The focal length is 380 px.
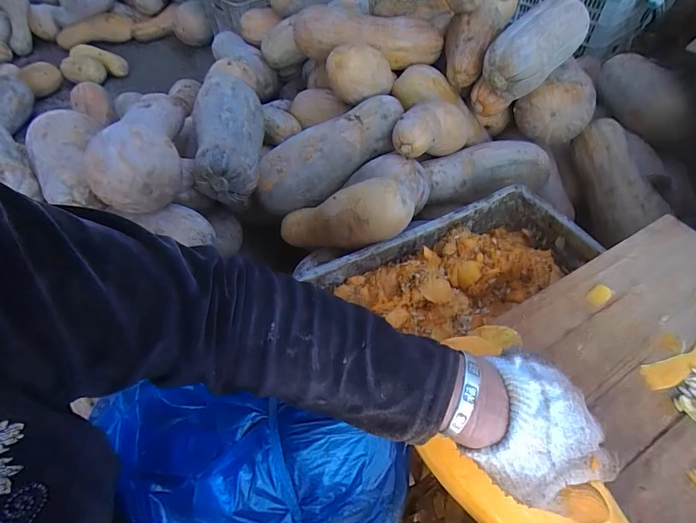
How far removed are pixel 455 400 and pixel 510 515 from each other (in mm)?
119

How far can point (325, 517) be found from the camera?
0.348 metres

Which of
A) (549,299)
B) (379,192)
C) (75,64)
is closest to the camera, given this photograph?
(549,299)

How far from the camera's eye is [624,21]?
1506 millimetres

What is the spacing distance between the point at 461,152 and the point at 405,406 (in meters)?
0.815

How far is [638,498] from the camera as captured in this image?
0.370 metres

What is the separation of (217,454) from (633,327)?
0.508 m

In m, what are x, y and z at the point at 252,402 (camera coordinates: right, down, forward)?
(-0.096, 0.142, 0.378)

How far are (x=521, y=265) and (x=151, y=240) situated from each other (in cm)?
61.9

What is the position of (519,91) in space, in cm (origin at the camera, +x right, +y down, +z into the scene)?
(40.4, -40.2, 88.8)

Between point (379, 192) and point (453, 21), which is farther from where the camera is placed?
point (453, 21)

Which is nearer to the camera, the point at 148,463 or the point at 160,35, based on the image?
the point at 148,463

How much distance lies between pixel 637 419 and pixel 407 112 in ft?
2.219

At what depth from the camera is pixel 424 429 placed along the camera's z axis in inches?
10.88

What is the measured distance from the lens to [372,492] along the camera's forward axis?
35.0 centimetres

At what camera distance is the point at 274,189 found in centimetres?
89.1

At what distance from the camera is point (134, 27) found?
2.116 m

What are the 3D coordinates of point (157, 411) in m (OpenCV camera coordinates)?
(-0.195, 0.153, 0.384)

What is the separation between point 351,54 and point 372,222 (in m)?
0.484

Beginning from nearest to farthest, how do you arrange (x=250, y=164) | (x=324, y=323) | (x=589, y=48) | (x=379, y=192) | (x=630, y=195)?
(x=324, y=323) → (x=379, y=192) → (x=250, y=164) → (x=630, y=195) → (x=589, y=48)

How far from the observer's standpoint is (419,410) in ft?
0.871

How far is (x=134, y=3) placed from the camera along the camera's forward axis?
6.790 ft
